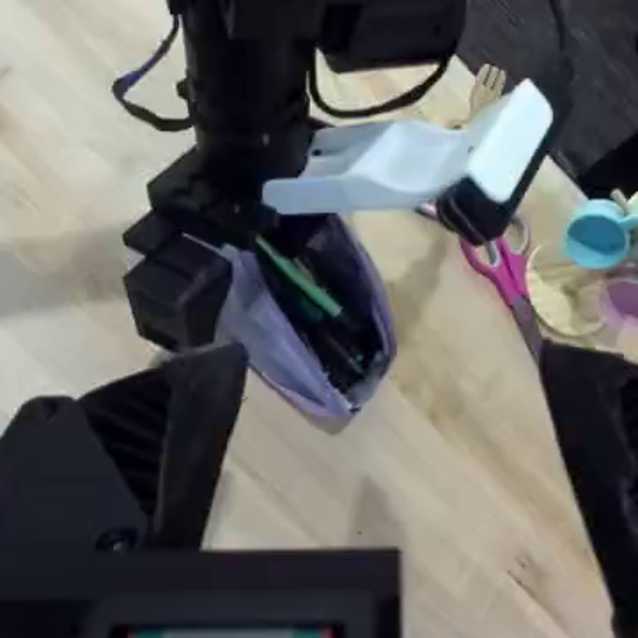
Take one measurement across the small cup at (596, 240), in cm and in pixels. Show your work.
Physical size ≈ 6.0 cm
Endpoints: (584, 266), (615, 204)
Size in pixels = √((615 − 584)² + (266 − 204)²) = 69 px
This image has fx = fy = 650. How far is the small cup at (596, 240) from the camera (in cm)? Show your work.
Distance from the camera = focal length × physical size ÷ size in pixels = 650 × 6.0 ÷ 69 = 56.5 cm
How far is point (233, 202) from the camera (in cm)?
33.6
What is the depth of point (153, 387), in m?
0.145
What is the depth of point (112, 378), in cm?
47.0
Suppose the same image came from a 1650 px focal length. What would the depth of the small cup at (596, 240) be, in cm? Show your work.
Distance from the camera = focal length × physical size ÷ size in pixels = 1650 × 6.0 ÷ 69 = 143.5 cm
